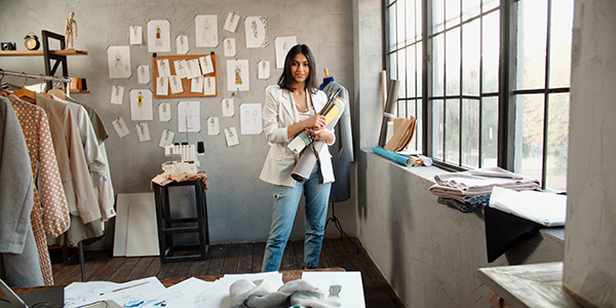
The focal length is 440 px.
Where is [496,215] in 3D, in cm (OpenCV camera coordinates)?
(65, 21, 150)

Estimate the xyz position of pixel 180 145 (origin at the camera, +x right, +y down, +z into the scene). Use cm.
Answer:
(-119, -8, 407)

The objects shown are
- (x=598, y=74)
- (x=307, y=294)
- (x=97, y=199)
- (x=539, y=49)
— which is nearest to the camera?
(x=598, y=74)

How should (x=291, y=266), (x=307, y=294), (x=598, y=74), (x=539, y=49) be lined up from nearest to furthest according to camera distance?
1. (x=598, y=74)
2. (x=307, y=294)
3. (x=539, y=49)
4. (x=291, y=266)

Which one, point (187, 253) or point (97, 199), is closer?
point (97, 199)

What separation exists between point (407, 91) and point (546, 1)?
1669 millimetres

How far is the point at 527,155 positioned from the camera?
1848 millimetres

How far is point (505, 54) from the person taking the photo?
190 cm

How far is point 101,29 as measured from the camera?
405cm

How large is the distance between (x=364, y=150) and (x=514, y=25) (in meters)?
2.09

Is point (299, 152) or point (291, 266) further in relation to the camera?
point (291, 266)

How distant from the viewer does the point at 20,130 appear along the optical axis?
1.61 metres

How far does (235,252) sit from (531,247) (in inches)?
119

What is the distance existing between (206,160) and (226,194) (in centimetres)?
38

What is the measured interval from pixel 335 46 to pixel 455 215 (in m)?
2.53

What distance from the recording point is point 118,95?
4.11m

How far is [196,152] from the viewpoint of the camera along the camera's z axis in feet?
13.1

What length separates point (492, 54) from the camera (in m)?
2.05

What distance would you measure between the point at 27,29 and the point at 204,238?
8.35 ft

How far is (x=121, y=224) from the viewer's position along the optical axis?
4082 millimetres

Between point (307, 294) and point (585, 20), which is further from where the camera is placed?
point (307, 294)

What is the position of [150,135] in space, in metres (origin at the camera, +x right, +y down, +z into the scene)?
(-1.51, -0.18, 4.16)

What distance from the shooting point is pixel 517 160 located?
6.28 ft
